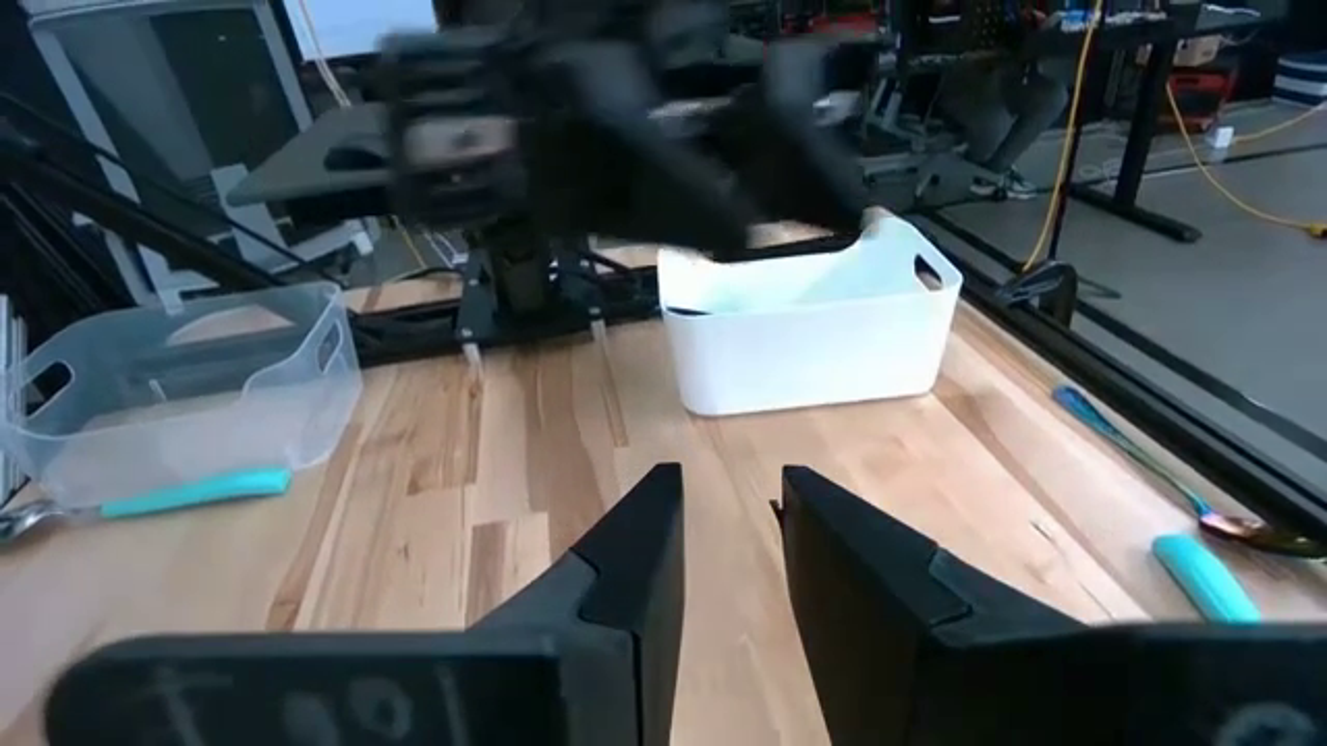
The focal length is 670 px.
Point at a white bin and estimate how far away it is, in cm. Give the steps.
Pixel: (799, 330)
Endpoints: (668, 332), (954, 300)
Apparent size = √((954 - 668)² + (332 - 300)²) = 288 px
Actual size ≈ 18.2 cm
Depth = focal length × actual size / apparent size = 670 × 18.2 / 288 = 42.3 cm
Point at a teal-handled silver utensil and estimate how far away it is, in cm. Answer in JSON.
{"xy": [256, 483], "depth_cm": 42.3}
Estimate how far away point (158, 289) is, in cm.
164.9
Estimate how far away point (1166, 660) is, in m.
0.035
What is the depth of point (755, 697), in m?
0.286
